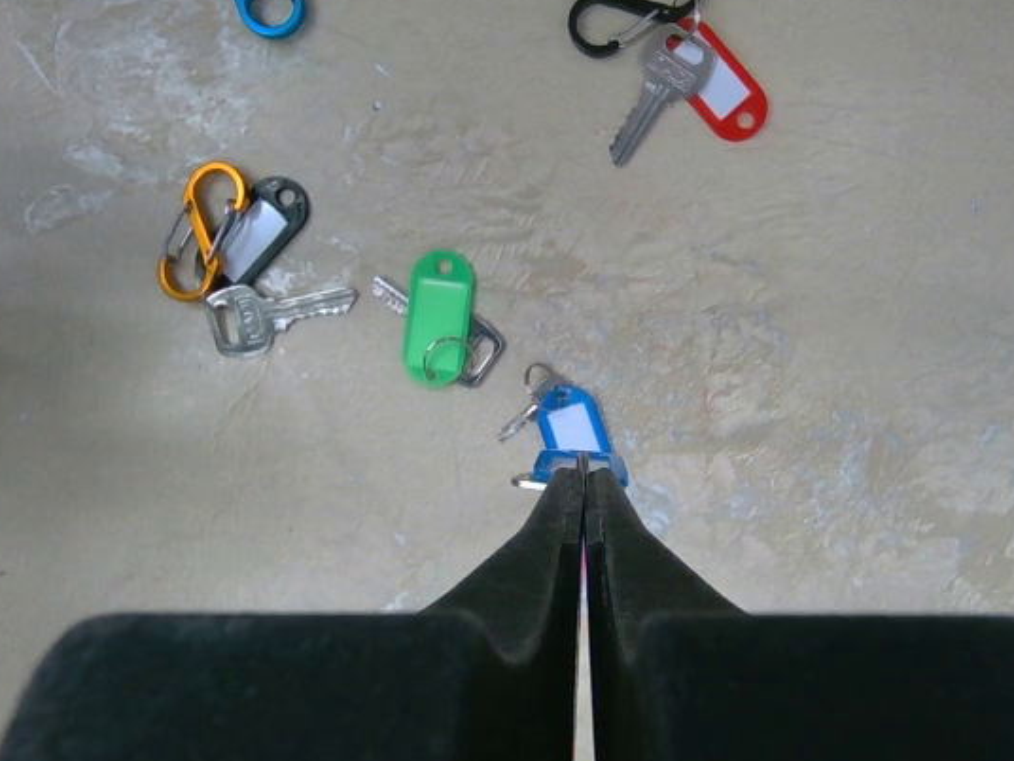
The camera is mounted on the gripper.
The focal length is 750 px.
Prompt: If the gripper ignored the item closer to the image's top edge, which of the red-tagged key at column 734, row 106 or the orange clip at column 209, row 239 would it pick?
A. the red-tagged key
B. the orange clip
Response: B.

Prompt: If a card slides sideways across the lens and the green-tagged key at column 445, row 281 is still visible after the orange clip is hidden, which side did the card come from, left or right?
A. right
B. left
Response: B.

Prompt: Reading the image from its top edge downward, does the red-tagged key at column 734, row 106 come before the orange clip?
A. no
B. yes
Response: B.

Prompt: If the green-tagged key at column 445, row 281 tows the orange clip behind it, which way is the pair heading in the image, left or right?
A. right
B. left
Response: A.

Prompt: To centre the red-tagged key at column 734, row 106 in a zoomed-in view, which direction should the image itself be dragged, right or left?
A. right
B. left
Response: B.

